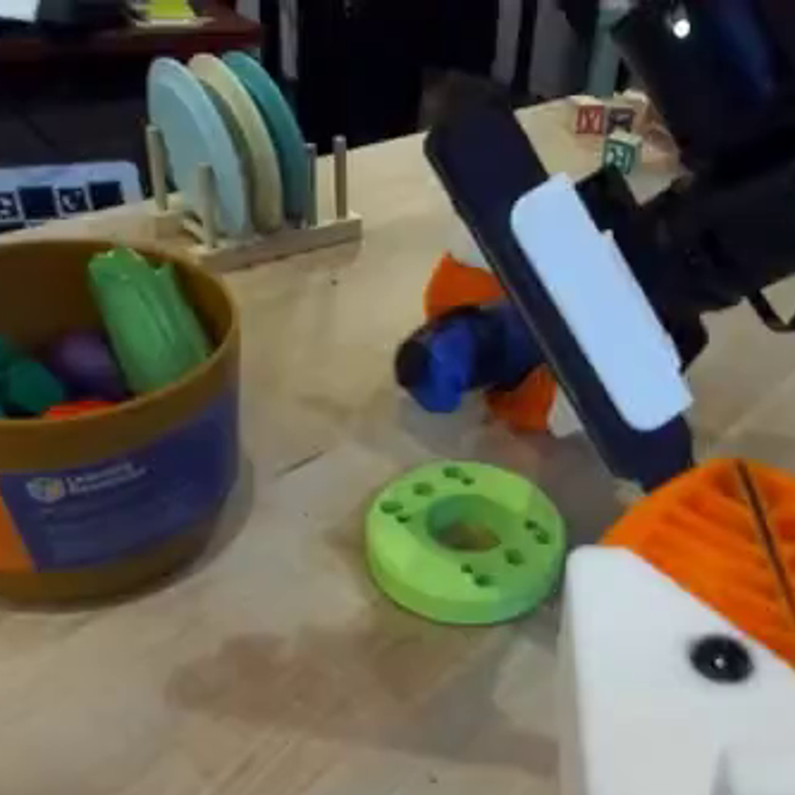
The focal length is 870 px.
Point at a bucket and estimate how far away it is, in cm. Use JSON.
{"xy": [63, 504], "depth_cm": 30.3}
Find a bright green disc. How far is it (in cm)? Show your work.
Pixel: (466, 524)
Endpoints: (368, 543), (564, 543)
Span in pixels = 564 − 368 = 196 px
Actual span ≈ 8.5 cm
Depth = focal length × actual span ÷ span in pixels = 870 × 8.5 ÷ 196 = 37.7 cm
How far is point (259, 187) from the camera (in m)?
0.555
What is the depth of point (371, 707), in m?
0.326
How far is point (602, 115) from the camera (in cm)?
90.8
